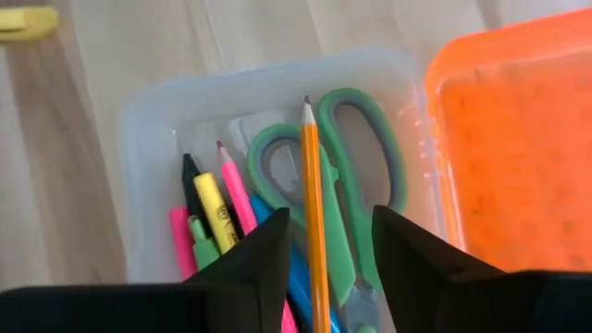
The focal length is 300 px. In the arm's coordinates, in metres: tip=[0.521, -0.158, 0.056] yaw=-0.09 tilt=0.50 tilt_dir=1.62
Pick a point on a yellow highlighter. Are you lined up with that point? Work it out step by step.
Yellow highlighter: at (204, 180)
Spot straight below the gripper: (329, 215)
Error right in the picture: about -0.058 m
Error up in the picture: about 0.016 m
Picture right, in the arm's axes = (cos(yaw), sin(yaw)) = (cos(-0.09), sin(-0.09)) = (0.996, -0.090)
Picture up, in the arm's axes = (-sin(yaw), cos(yaw)) = (0.090, 0.996)
Move = error right * picture right + error up * picture up = -0.058 * (0.996, -0.090) + 0.016 * (0.090, 0.996) = (-0.056, 0.021) m
Goal = tip + move = (0.521, -0.158) + (-0.056, 0.021) = (0.465, -0.137) m
Length of the move = sqrt((-0.056)^2 + 0.021^2) = 0.060 m
Lined up (within 0.02 m)? 0.060 >= 0.02, so no
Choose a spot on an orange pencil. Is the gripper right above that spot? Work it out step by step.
Orange pencil: at (311, 160)
Spot straight below the gripper: (329, 215)
Error right in the picture: about -0.008 m
Error up in the picture: about 0.024 m
Picture right, in the arm's axes = (cos(yaw), sin(yaw)) = (cos(-0.09), sin(-0.09)) = (0.996, -0.090)
Picture up, in the arm's axes = (-sin(yaw), cos(yaw)) = (0.090, 0.996)
Move = error right * picture right + error up * picture up = -0.008 * (0.996, -0.090) + 0.024 * (0.090, 0.996) = (-0.006, 0.025) m
Goal = tip + move = (0.521, -0.158) + (-0.006, 0.025) = (0.515, -0.133) m
Length of the move = sqrt((-0.006)^2 + 0.025^2) = 0.026 m
Lined up (within 0.02 m)? 0.026 >= 0.02, so no
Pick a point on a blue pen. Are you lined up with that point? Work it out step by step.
Blue pen: at (299, 277)
Spot straight below the gripper: (329, 215)
Error right in the picture: about -0.015 m
Error up in the picture: about -0.028 m
Picture right, in the arm's axes = (cos(yaw), sin(yaw)) = (cos(-0.09), sin(-0.09)) = (0.996, -0.090)
Picture up, in the arm's axes = (-sin(yaw), cos(yaw)) = (0.090, 0.996)
Move = error right * picture right + error up * picture up = -0.015 * (0.996, -0.090) + (-0.028) * (0.090, 0.996) = (-0.017, -0.027) m
Goal = tip + move = (0.521, -0.158) + (-0.017, -0.027) = (0.504, -0.185) m
Length of the move = sqrt((-0.017)^2 + (-0.027)^2) = 0.032 m
Lined up (within 0.02 m)? 0.032 >= 0.02, so no
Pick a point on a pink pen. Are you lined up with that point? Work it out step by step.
Pink pen: at (231, 175)
Spot straight below the gripper: (329, 215)
Error right in the picture: about -0.046 m
Error up in the picture: about 0.019 m
Picture right, in the arm's axes = (cos(yaw), sin(yaw)) = (cos(-0.09), sin(-0.09)) = (0.996, -0.090)
Picture up, in the arm's axes = (-sin(yaw), cos(yaw)) = (0.090, 0.996)
Move = error right * picture right + error up * picture up = -0.046 * (0.996, -0.090) + 0.019 * (0.090, 0.996) = (-0.044, 0.023) m
Goal = tip + move = (0.521, -0.158) + (-0.044, 0.023) = (0.477, -0.135) m
Length of the move = sqrt((-0.044)^2 + 0.023^2) = 0.050 m
Lined up (within 0.02 m)? 0.050 >= 0.02, so no
